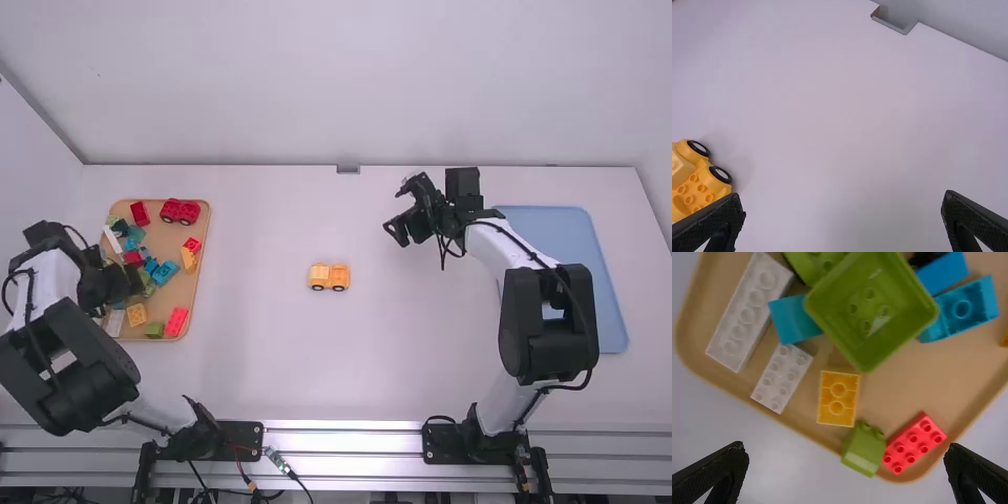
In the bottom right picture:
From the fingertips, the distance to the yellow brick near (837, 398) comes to 3.3 inches.
